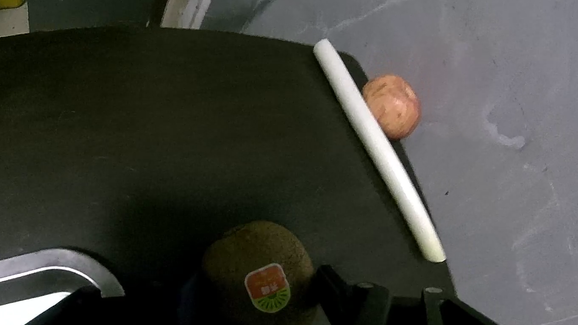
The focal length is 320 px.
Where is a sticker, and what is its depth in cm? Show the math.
Position in the image: (260, 285)
Endpoints: (259, 267), (278, 312)
Size in the image = sqrt((278 - 259)^2 + (312 - 267)^2) = 49 px
Real size: about 2.1 cm
Depth = focal length * real size / size in the image = 320 * 2.1 / 49 = 13.7 cm
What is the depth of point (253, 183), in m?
0.22
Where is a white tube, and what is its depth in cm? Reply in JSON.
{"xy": [377, 151], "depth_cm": 28.3}
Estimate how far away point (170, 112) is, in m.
0.21
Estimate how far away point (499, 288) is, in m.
0.25
